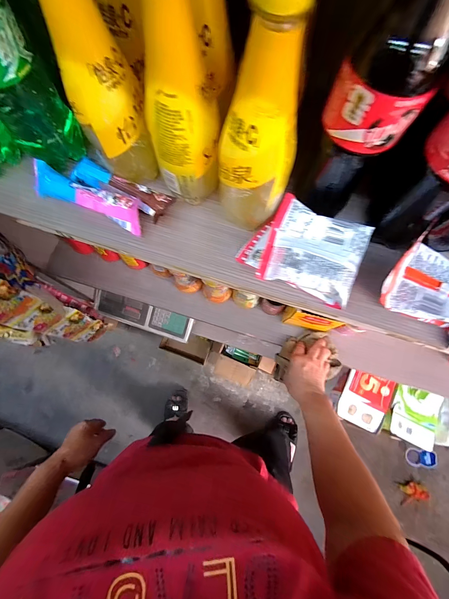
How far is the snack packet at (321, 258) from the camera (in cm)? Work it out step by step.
Endpoints: (268, 234), (358, 270)
Actual span ≈ 10.2 cm
Span in pixels = sqrt((358 - 268)^2 + (270 - 234)^2) = 97 px
Focal length ≈ 280 px
Depth = focal length * actual span / span in pixels = 280 * 10.2 / 97 = 29.4 cm
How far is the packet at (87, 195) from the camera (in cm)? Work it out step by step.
Endpoints: (34, 175), (139, 219)
Actual span ≈ 12.9 cm
Span in pixels = sqrt((139 - 34)^2 + (219 - 175)^2) = 114 px
Depth = focal length * actual span / span in pixels = 280 * 12.9 / 114 = 31.7 cm
